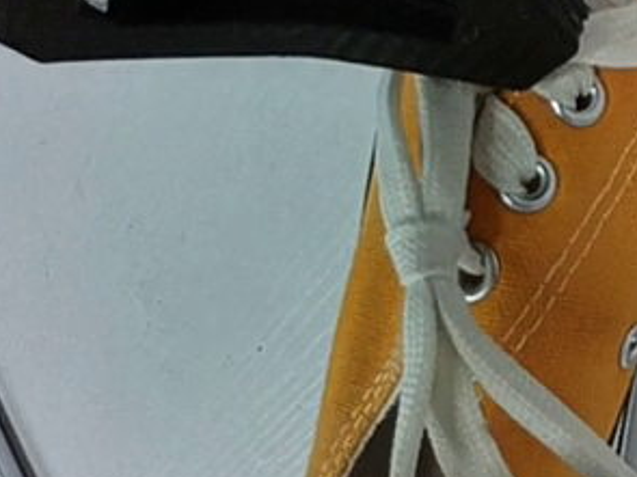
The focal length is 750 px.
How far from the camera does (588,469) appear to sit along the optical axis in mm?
98

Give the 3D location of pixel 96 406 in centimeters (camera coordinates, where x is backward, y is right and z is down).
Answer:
(-26.9, -8.5, 6.3)

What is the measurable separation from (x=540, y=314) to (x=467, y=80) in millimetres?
38

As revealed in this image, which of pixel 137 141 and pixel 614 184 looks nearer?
pixel 614 184

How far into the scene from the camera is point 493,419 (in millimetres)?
111

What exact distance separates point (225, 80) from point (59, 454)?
0.539 feet

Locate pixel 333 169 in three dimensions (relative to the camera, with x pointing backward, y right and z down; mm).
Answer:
(-209, 4, -19)

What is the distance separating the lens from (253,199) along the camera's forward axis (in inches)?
8.88

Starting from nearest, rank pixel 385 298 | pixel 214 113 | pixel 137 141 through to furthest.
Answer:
pixel 385 298
pixel 214 113
pixel 137 141

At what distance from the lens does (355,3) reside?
102 mm

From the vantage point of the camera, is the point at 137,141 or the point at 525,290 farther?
the point at 137,141

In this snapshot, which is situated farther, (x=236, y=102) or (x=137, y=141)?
(x=137, y=141)

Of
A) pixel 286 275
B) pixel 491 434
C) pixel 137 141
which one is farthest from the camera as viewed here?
pixel 137 141

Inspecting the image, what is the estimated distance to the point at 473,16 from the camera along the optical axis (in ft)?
0.310

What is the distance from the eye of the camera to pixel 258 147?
225mm

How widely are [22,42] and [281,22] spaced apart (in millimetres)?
38

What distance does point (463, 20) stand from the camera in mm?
101

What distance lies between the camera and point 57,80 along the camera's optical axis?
0.293 m

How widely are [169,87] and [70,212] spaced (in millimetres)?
69

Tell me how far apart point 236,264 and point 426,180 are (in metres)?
0.130

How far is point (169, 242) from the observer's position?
0.246 metres

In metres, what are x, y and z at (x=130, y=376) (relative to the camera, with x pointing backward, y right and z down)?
(-0.257, -0.067, 0.049)
